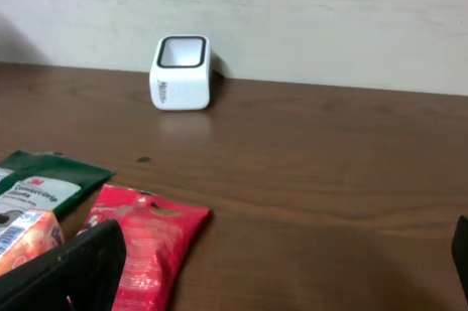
Please report the distance between the lens and the small orange box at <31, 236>. -> Approximately 9.3 inches.
How far must the end effector move forward until its tips are level with the green package at <45, 181>? -> Approximately 8.3 inches.
Which side would I find the small orange box on relative to my fingers, left or right? -> Left.
